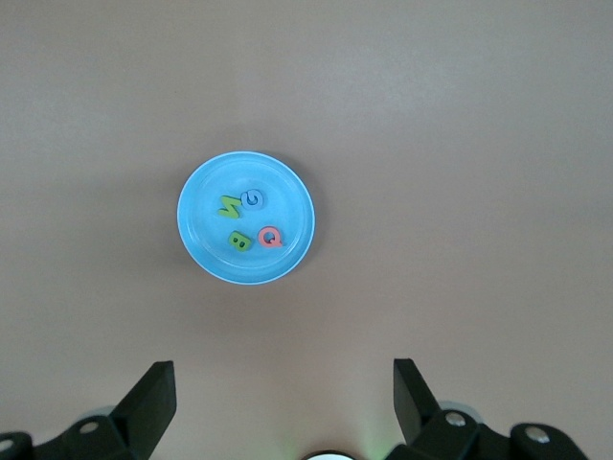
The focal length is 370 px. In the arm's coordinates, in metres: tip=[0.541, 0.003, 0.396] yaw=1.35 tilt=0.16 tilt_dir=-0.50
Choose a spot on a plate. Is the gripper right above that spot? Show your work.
Plate: at (193, 241)
Going straight down, the gripper lands at: (309, 203)
Gap right in the image ≈ -0.173 m
Gap up in the image ≈ -0.056 m
Image right, in the arm's axes = (cos(yaw), sin(yaw)) = (cos(1.35), sin(1.35)) = (0.219, 0.976)
Image up, in the arm's axes = (-sin(yaw), cos(yaw)) = (-0.976, 0.219)
Move = gap right × image right + gap up × image up = -0.173 × (0.219, 0.976) + (-0.056) × (-0.976, 0.219) = (0.017, -0.181) m
Goal = tip + move = (0.541, 0.003) + (0.017, -0.181) = (0.558, -0.178) m
Distance to move = √(0.017² + (-0.181)²) = 0.182 m
Lined up (within 0.02 m)? 0.182 ≥ 0.02, so no
